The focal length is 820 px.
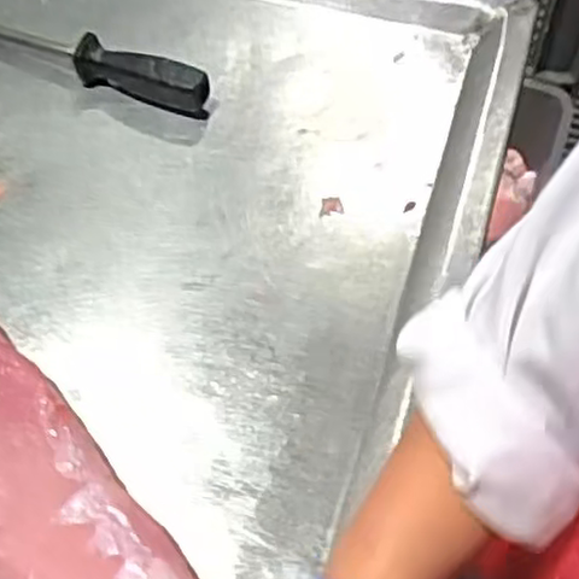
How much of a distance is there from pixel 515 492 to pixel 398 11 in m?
0.588

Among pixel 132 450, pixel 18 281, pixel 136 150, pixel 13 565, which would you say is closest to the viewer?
pixel 13 565

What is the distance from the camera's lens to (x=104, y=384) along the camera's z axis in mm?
612

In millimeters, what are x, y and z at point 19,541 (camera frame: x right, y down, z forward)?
(-166, 155, 499)

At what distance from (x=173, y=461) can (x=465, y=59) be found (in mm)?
470

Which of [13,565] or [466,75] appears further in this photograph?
[466,75]

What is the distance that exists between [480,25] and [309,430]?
436 mm

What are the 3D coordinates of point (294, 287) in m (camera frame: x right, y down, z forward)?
(0.005, 0.000, 0.652)

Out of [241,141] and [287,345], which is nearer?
[287,345]

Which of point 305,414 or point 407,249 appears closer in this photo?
point 305,414

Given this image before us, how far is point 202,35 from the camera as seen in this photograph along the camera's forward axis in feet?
2.673

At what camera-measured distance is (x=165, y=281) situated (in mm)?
660

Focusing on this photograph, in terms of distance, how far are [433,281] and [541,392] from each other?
30.9 centimetres

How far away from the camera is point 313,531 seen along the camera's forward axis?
0.540 m

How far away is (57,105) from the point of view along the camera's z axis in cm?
77.8

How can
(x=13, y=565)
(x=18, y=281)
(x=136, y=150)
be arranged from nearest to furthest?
(x=13, y=565), (x=18, y=281), (x=136, y=150)

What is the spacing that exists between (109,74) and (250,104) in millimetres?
125

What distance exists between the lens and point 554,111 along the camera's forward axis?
4.298 ft

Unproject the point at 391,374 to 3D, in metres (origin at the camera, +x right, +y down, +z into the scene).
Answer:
(0.075, 0.063, 0.601)

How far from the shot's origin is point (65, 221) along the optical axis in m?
0.696

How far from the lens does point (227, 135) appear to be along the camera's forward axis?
74.5cm

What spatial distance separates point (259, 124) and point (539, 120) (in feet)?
2.341

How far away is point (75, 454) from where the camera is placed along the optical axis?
0.541 meters
